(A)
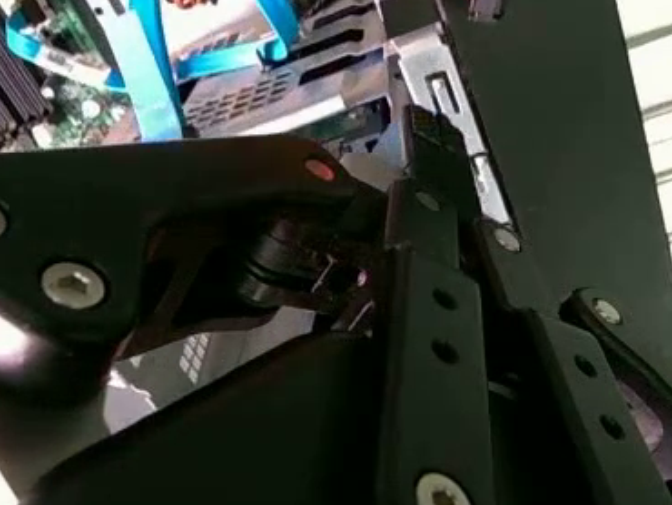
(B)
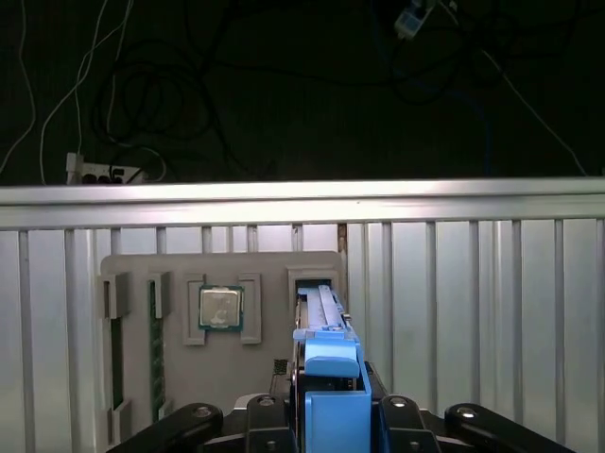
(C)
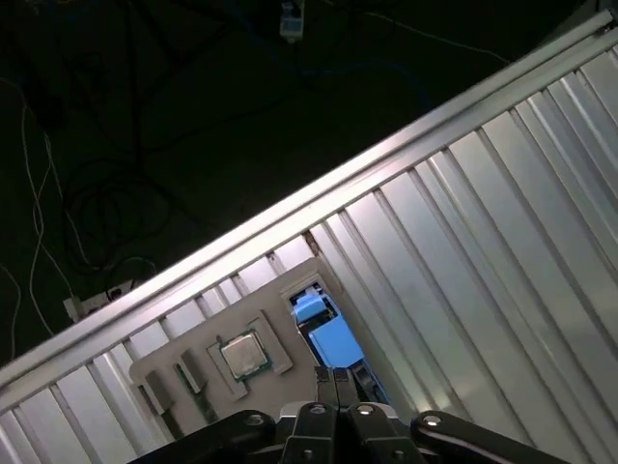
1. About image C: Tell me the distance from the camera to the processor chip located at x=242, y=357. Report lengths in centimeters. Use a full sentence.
Looking through the camera, the processor chip located at x=242, y=357 is about 34.2 cm away.
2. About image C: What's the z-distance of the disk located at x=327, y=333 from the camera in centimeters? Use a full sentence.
From where the picture was taken, the disk located at x=327, y=333 is about 20.7 cm away.
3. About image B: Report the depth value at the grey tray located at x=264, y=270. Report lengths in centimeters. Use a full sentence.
The distance from the camera to the grey tray located at x=264, y=270 is 32.1 cm.
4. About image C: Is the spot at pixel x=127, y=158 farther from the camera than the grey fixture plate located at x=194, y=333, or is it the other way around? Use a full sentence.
Of the spot at pixel x=127, y=158 and the grey fixture plate located at x=194, y=333, the more remote from the camera is the spot at pixel x=127, y=158.
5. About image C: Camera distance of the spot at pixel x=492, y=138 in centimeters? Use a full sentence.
The spot at pixel x=492, y=138 sits 37.7 cm from the camera.
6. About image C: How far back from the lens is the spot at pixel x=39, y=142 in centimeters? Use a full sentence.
The spot at pixel x=39, y=142 lies at roughly 120.8 cm from the camera.
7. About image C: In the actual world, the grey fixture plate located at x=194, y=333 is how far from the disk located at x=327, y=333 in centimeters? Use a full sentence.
The real-world distance between the grey fixture plate located at x=194, y=333 and the disk located at x=327, y=333 is approximately 19.0 cm.
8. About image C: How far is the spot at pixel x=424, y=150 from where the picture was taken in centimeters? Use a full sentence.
From where the picture was taken, the spot at pixel x=424, y=150 is about 37.4 cm away.
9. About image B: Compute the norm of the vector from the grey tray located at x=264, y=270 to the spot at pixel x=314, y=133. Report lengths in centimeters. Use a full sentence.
The distance separating the grey tray located at x=264, y=270 and the spot at pixel x=314, y=133 is roughly 91.1 cm.
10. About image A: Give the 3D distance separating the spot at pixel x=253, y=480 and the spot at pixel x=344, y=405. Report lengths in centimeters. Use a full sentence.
Going straight from the spot at pixel x=253, y=480 to the spot at pixel x=344, y=405 covers 1.6 cm.
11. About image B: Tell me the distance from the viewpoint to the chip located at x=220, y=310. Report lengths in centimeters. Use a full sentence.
The camera depth at the chip located at x=220, y=310 is 30.9 cm.
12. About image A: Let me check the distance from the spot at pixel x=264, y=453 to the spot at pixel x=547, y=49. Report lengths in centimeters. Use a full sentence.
The actual distance between the spot at pixel x=264, y=453 and the spot at pixel x=547, y=49 is close to 12.1 cm.
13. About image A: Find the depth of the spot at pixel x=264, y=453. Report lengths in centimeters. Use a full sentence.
The camera depth at the spot at pixel x=264, y=453 is 7.2 cm.
